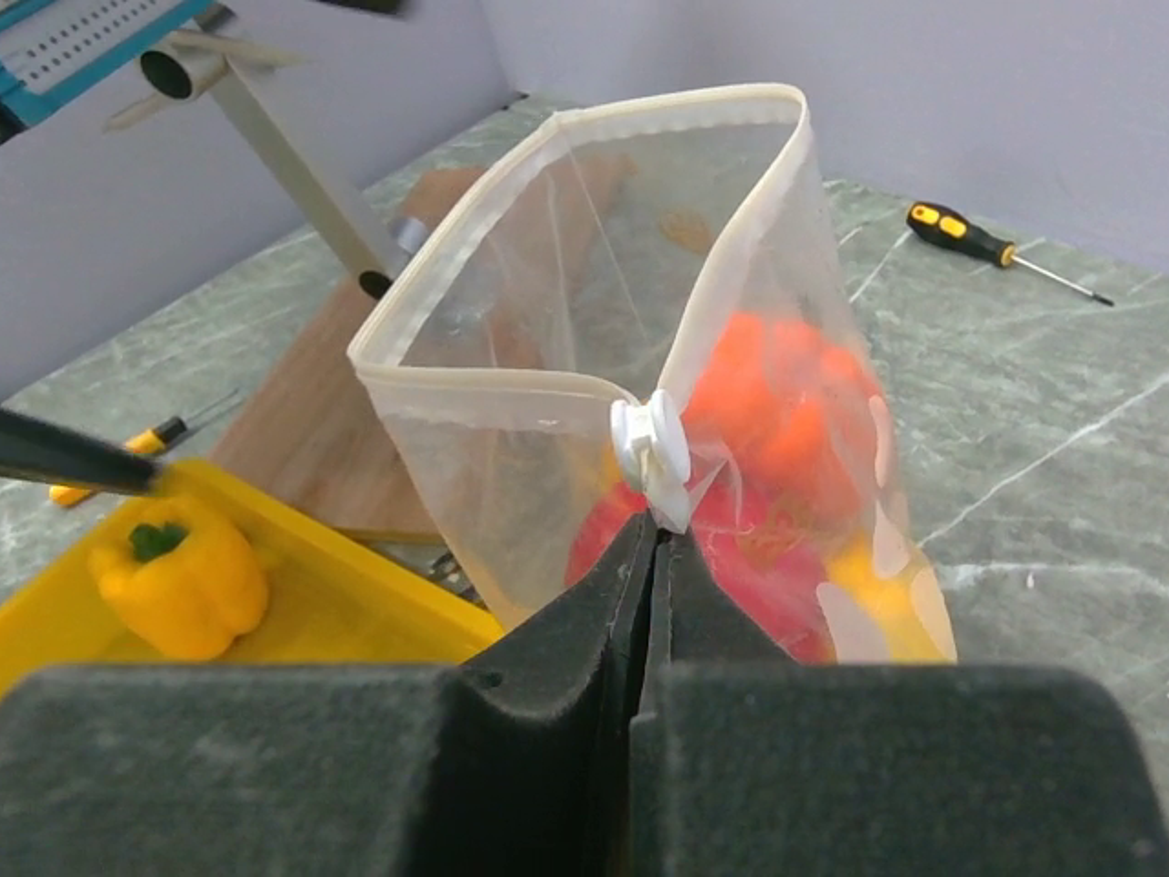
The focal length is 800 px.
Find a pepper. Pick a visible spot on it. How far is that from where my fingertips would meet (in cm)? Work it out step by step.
Where the fingertips would meet: at (657, 534), depth ≈ 14.9 cm
Pepper: at (181, 580), depth ≈ 40.4 cm
Forward = object depth − fingertip depth = 40.4 − 14.9 = 25.5 cm
Right of the fingertips ≈ -25.5 cm
Down from the fingertips ≈ 5.6 cm
Straight-line distance = √(forward² + right² + down²) = √(25.5² + (-25.5)² + 5.6²) = 36.5 cm
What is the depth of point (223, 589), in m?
0.42
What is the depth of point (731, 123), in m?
0.23
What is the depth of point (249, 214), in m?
0.83
